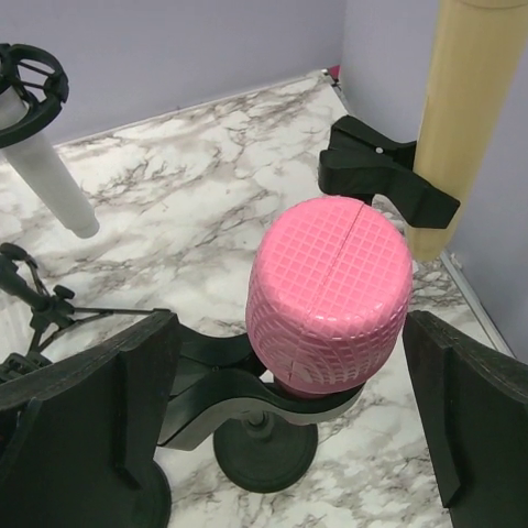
For alignment with the white microphone at pixel (33, 156), the direction of travel is left.
The pink microphone at pixel (331, 279) is positioned to the gripper's right.
Along the gripper's pointing direction, the white microphone at pixel (33, 156) lies ahead of the fingertips by 0.192 m.
